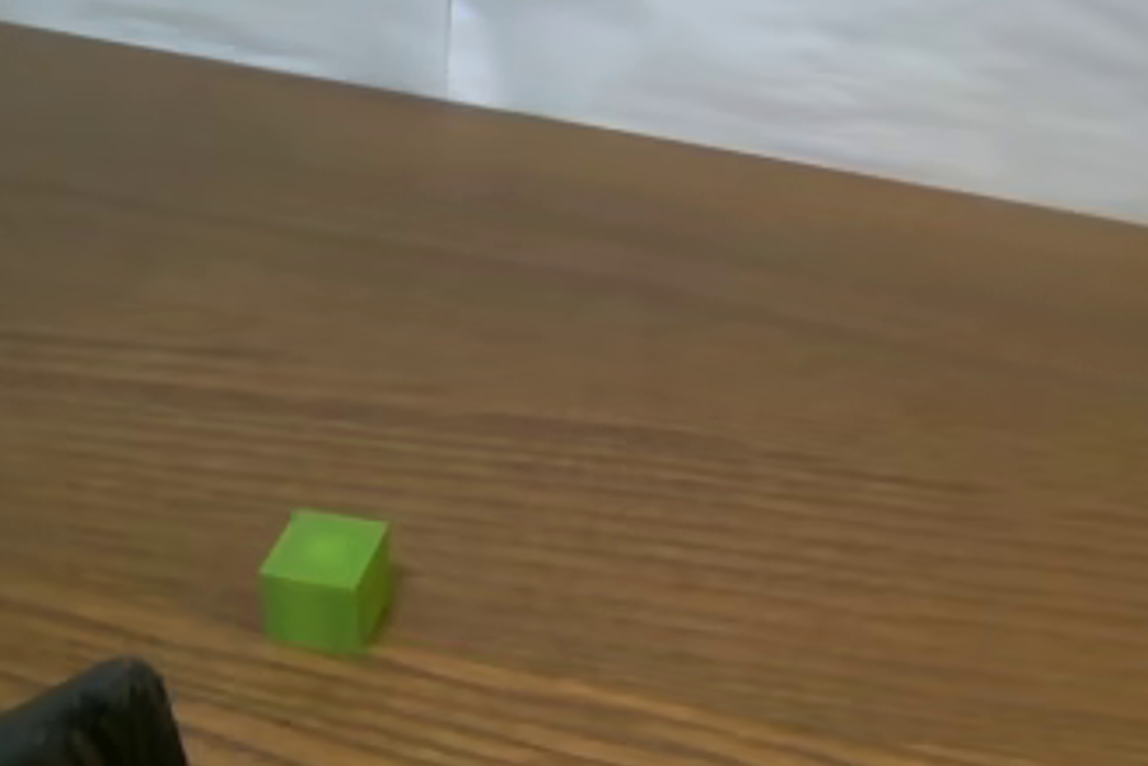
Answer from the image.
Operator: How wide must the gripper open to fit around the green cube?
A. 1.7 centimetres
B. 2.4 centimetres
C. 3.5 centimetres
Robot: C.
